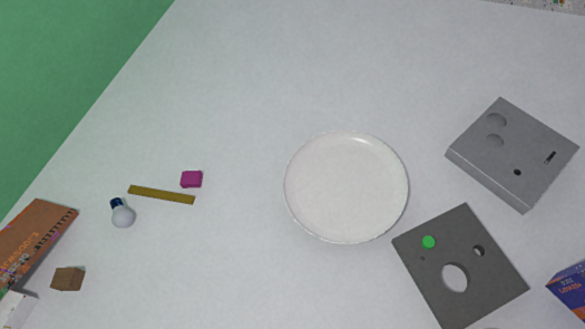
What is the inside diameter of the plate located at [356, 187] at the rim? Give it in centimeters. 15.9
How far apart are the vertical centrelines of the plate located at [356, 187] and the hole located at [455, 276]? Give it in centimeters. 16.9
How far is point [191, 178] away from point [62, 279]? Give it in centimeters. 17.3
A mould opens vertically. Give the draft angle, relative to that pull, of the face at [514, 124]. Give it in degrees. 90
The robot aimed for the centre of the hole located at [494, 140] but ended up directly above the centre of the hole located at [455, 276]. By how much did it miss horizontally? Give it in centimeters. 19.4
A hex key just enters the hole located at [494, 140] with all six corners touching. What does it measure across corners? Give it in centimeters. 2.3
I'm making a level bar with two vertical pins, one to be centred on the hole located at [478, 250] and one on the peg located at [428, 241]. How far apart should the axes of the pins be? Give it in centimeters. 5.9
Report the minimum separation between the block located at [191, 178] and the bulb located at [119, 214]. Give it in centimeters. 6.5
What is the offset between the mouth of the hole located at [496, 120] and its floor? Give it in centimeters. 0.7
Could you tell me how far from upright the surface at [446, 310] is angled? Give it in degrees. 90
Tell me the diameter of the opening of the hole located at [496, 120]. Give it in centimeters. 2.7
